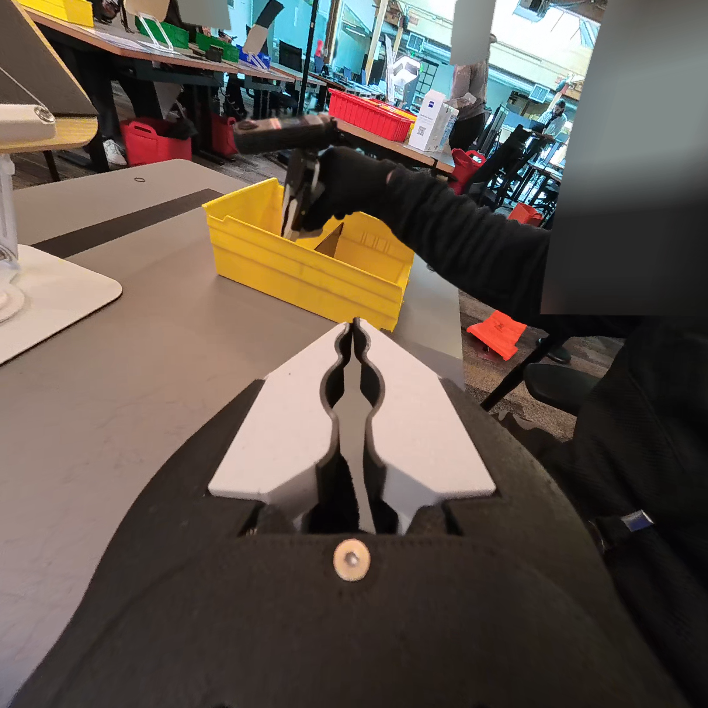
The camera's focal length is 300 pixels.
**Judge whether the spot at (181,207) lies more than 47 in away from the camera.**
Nope

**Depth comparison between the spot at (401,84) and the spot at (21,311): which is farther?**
spot at (401,84)

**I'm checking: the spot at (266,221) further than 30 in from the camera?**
Nope

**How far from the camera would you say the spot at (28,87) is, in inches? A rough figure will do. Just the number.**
10

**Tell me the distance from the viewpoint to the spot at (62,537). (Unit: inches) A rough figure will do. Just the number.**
8

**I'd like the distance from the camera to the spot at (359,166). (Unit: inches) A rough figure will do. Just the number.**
16

